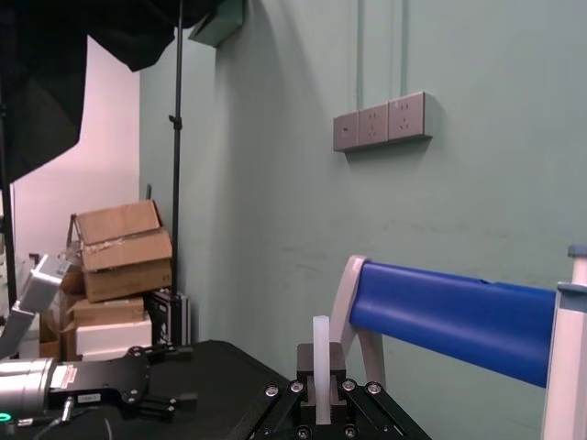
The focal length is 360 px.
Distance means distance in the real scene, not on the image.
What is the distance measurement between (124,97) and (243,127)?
1.55 meters

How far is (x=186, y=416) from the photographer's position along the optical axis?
0.55 metres

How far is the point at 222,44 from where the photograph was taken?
4.931 feet

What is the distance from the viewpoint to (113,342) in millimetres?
1591

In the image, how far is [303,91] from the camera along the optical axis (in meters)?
1.08

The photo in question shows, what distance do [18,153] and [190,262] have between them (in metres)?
0.87

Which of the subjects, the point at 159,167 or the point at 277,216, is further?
the point at 159,167

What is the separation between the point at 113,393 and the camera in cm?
38.7

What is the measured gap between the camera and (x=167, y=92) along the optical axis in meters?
2.06

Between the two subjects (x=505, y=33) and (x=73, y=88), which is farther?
(x=73, y=88)

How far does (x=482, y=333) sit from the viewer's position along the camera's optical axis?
28.7 centimetres

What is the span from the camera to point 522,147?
2.006 feet

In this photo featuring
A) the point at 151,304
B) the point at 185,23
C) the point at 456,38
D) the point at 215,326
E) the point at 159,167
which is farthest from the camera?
the point at 159,167

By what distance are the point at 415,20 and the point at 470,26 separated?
0.14 meters

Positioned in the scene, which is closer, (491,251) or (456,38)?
(491,251)

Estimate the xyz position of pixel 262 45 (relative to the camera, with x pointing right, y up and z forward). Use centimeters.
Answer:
(-12.0, 63.2, 125.6)

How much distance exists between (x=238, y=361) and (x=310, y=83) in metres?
0.78

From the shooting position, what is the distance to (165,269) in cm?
182.3

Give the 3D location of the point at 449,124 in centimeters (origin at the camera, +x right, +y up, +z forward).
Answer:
(30.4, 20.2, 71.4)

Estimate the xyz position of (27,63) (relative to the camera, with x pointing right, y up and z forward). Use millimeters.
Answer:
(-807, 485, 1070)

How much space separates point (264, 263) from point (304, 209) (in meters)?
0.28

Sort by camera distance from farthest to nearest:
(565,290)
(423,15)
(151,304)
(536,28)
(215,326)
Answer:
1. (151,304)
2. (215,326)
3. (423,15)
4. (536,28)
5. (565,290)

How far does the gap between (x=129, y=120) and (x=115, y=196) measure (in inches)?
21.14
